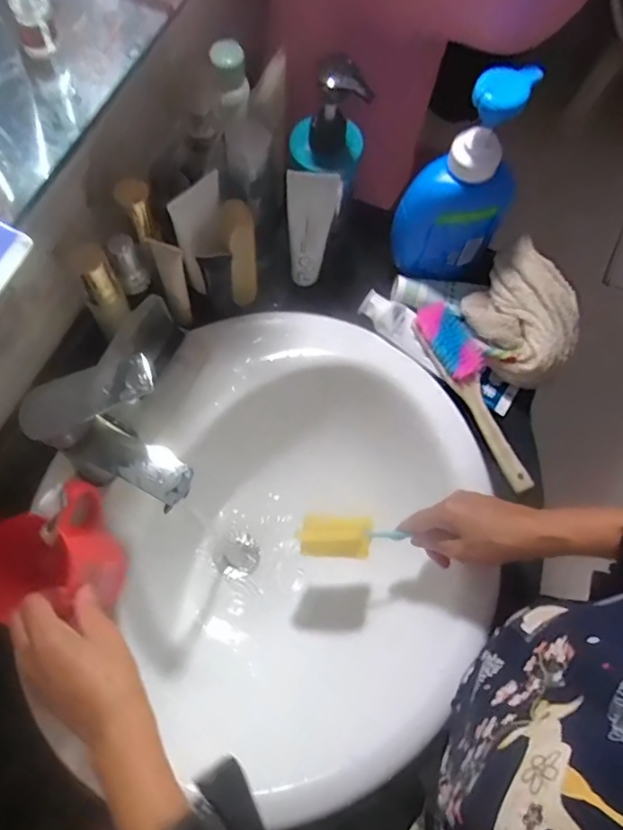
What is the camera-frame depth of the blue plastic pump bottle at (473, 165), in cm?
54.5
